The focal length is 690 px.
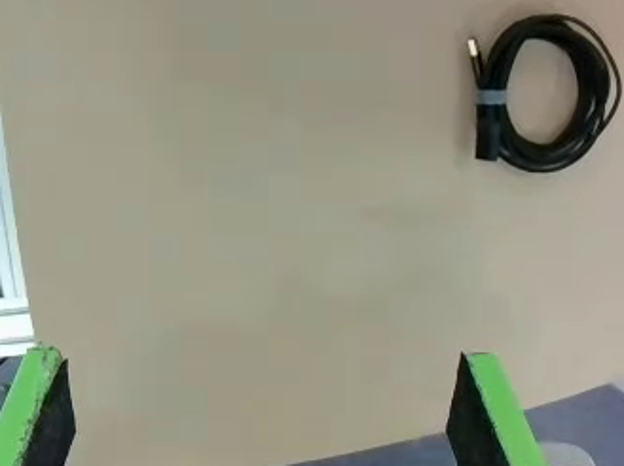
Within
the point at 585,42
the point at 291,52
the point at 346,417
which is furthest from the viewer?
the point at 346,417

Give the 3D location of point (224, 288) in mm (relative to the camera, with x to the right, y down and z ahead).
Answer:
(-63, 41, 497)

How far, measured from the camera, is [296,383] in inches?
21.12

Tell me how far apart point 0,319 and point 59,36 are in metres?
0.307

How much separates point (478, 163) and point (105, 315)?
307mm

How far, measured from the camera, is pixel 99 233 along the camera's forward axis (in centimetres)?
46.0

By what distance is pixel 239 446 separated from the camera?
0.538 m

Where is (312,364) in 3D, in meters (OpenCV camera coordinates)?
(0.001, 0.104, 0.535)

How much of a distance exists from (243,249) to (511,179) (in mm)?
224

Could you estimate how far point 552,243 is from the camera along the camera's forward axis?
57.4 centimetres

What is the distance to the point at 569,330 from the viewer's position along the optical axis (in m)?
0.608

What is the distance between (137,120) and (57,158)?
60mm

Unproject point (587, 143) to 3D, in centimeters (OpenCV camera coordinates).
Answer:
(22.7, -7.0, 53.2)

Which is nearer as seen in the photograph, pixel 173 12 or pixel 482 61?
pixel 173 12

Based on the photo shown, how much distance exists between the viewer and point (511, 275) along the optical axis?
0.569 meters

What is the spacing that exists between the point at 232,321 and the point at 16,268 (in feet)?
0.754

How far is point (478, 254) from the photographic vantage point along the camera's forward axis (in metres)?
0.553

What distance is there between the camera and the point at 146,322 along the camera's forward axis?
19.17 inches

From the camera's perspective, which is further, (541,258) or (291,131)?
(541,258)

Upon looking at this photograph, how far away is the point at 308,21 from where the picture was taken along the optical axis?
46.1cm

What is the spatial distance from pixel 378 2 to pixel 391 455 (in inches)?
57.12

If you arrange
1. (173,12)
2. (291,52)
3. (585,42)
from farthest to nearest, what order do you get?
(585,42) → (291,52) → (173,12)

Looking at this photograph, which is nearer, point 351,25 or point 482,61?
point 351,25
